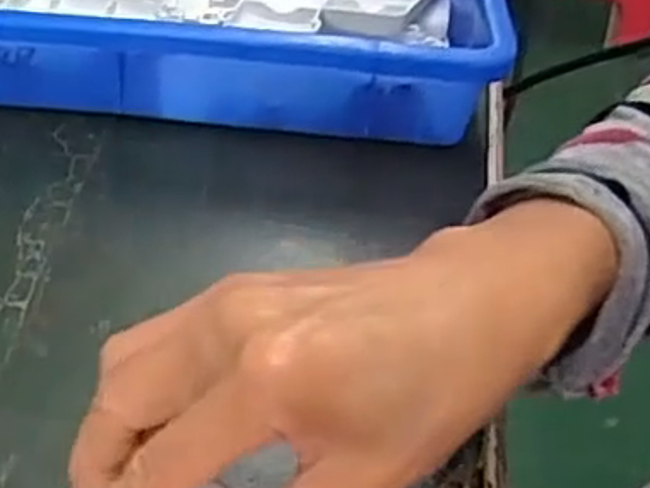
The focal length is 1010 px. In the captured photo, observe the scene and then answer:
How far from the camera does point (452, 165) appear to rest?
0.517 meters

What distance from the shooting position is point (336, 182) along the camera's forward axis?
0.503 m

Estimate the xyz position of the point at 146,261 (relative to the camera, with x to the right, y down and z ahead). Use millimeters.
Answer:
(-80, 8, 450)

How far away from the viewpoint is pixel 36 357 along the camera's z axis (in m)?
0.397

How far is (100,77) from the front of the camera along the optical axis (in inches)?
19.45

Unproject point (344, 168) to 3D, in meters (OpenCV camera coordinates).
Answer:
(0.008, -0.038, 0.512)

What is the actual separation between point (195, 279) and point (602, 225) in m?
0.177

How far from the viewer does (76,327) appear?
410mm

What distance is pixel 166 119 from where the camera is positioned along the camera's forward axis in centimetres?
51.6

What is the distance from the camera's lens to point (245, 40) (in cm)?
47.3

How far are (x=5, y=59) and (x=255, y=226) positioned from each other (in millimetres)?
155

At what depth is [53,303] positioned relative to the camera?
418mm

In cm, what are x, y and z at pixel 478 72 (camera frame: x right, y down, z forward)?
(6.8, -8.0, 48.5)

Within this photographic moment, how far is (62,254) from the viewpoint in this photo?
1.455 ft
